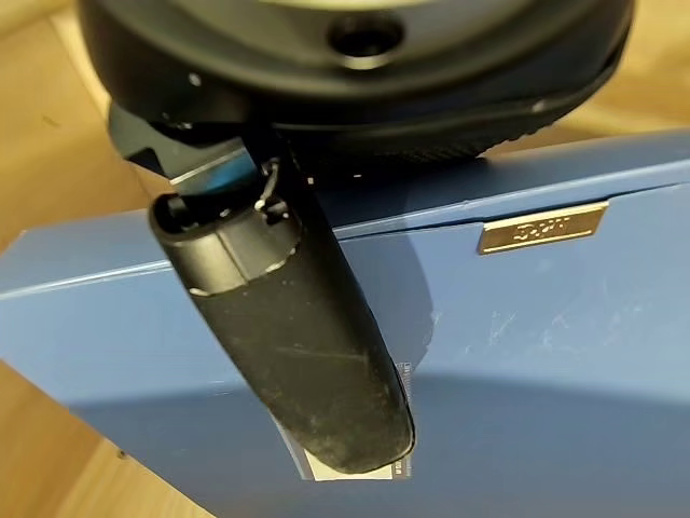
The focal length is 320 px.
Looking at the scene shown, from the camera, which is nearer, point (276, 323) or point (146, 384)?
point (276, 323)

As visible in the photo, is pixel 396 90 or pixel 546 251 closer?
pixel 396 90

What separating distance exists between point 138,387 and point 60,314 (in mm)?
32

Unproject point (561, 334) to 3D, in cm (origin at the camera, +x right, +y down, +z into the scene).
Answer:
(5.7, 1.7, 8.6)

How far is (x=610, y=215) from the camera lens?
0.066 metres

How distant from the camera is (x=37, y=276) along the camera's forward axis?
7.2cm

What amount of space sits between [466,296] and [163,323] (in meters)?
0.078

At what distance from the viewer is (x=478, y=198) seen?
0.227 feet

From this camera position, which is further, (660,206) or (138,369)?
(138,369)

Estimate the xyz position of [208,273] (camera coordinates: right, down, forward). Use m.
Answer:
(-0.020, 0.000, 0.048)

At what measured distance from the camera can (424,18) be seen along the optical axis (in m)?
0.039

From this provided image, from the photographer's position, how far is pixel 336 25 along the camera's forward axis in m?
0.039

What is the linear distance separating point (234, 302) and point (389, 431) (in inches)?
1.87

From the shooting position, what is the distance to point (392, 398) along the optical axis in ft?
0.229

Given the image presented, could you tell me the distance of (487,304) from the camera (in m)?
0.082

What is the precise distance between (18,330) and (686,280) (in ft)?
0.511

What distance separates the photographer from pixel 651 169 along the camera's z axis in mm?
60

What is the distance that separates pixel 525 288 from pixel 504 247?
1.3 cm

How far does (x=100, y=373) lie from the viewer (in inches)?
3.64

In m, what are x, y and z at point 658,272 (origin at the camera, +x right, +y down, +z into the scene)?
(0.071, 0.000, 0.073)

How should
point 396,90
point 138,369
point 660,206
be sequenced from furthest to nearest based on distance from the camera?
point 138,369 > point 660,206 > point 396,90

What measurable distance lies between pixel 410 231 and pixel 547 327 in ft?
0.152

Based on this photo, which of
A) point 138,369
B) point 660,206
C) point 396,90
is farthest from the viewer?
point 138,369
